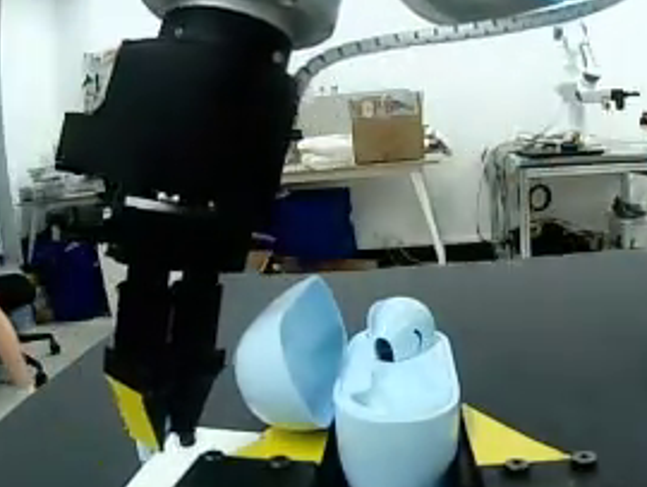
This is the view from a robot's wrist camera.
**Question:** Compute the depth of the spot at (621, 238) in camera coordinates. Round it.
**Answer:** 2.5 m

**Question:** Work out whether the spot at (633, 231) or the spot at (324, 464) is the more distant one.
**Answer:** the spot at (633, 231)

**Question:** Tell me the distance between the spot at (621, 238) and the spot at (633, 231). Round it.
**Answer:** 0.1 m

**Question:** I'm trying to tell which is farther from the camera, the spot at (17, 111) or the spot at (315, 322).
**Answer:** the spot at (17, 111)

**Question:** Of the spot at (46, 188) and the spot at (63, 406), which is a longer way from the camera?
**Answer:** the spot at (46, 188)

